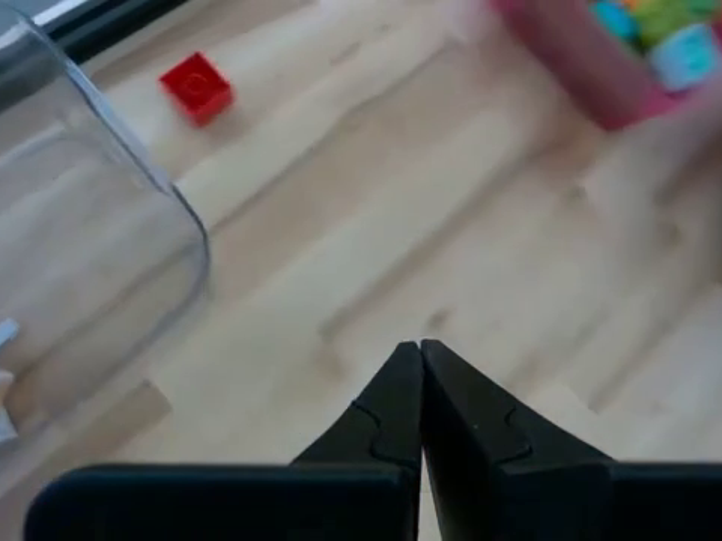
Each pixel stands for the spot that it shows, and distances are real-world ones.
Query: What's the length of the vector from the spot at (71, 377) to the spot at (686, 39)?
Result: Around 46 centimetres.
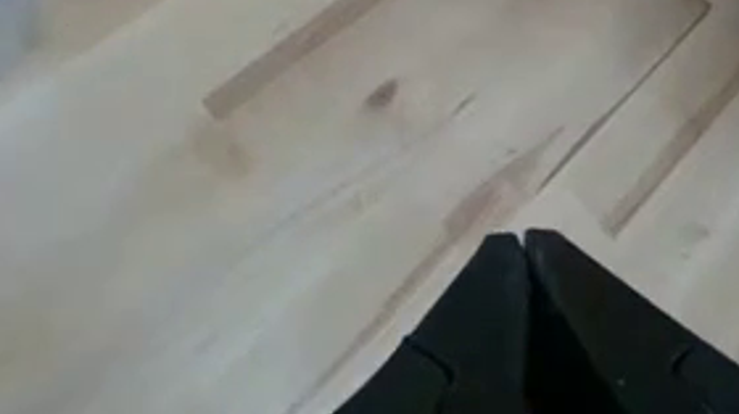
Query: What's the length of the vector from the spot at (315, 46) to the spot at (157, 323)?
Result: Around 14 centimetres.
